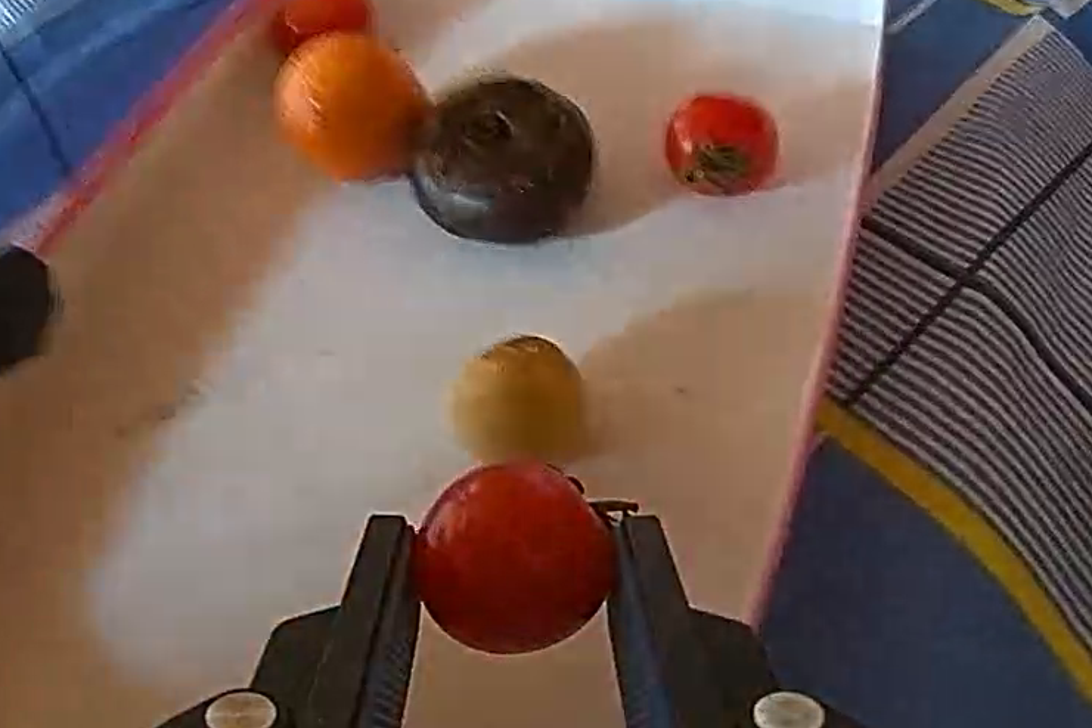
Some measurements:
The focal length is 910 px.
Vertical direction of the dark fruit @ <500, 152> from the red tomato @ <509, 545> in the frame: up
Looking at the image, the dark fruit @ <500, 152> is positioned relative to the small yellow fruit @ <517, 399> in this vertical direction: up.
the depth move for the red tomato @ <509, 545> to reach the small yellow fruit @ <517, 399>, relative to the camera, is farther
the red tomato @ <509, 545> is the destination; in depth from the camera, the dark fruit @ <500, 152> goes closer
